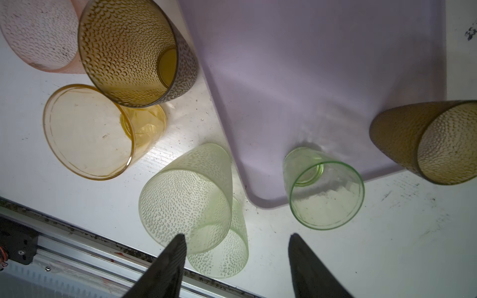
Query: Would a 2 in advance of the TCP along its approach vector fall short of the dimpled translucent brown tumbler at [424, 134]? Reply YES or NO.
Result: YES.
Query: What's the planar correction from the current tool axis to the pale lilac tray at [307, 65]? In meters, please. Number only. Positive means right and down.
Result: +0.088, -0.078
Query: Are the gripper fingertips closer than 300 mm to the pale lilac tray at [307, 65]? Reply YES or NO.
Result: YES.
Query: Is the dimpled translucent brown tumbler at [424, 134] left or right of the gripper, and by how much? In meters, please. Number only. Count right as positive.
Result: +0.170
